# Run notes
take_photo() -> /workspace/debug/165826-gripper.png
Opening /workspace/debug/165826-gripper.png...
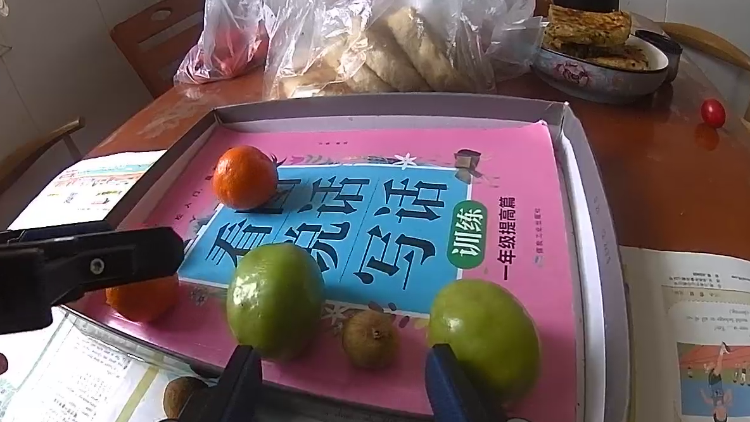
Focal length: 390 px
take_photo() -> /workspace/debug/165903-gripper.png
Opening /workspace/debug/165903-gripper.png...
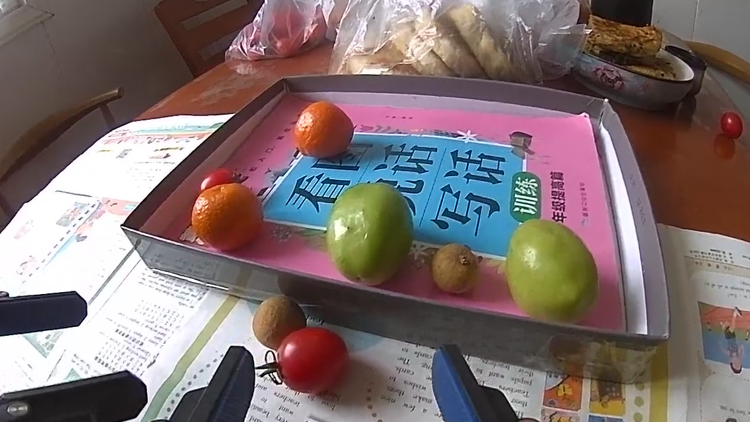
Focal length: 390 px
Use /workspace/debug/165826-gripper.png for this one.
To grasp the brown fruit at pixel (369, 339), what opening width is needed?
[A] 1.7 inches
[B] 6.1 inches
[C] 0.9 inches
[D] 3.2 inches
[C] 0.9 inches
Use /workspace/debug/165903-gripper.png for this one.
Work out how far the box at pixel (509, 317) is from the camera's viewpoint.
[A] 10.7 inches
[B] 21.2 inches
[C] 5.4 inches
[C] 5.4 inches
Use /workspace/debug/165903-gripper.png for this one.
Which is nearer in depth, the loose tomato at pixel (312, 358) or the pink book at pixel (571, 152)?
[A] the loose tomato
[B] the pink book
[A] the loose tomato
